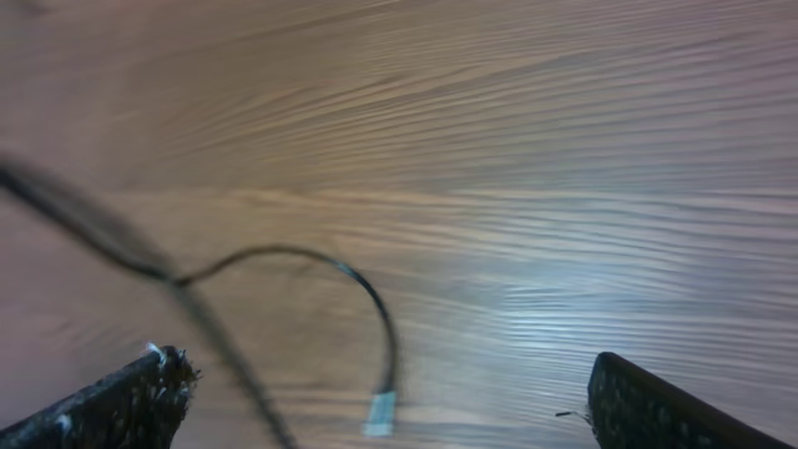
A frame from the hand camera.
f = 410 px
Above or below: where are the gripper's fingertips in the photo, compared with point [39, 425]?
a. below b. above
b. above
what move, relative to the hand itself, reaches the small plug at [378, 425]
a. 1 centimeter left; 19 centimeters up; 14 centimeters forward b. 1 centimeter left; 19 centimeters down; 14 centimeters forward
b. 1 centimeter left; 19 centimeters down; 14 centimeters forward
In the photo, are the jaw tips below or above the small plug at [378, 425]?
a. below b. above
b. above
